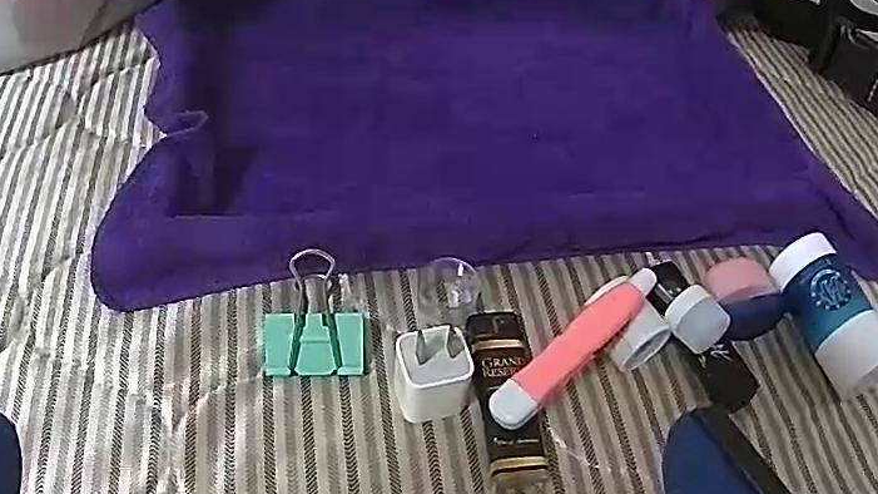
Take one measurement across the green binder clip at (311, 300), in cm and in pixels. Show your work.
Actual size ≈ 5.6 cm
Opposite edges: (310, 248), (314, 376)
Apparent size = √((314 - 310)² + (376 - 248)²) = 128 px
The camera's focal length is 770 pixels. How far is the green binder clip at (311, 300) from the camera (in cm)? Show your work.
Distance = focal length · actual size / apparent size = 770 · 5.6 / 128 = 33.7 cm
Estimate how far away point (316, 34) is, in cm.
47.1
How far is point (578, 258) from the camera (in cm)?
35.7
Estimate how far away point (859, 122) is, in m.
0.433
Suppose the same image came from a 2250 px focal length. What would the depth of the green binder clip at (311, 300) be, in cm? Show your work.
Distance = focal length · actual size / apparent size = 2250 · 5.6 / 128 = 98.4 cm
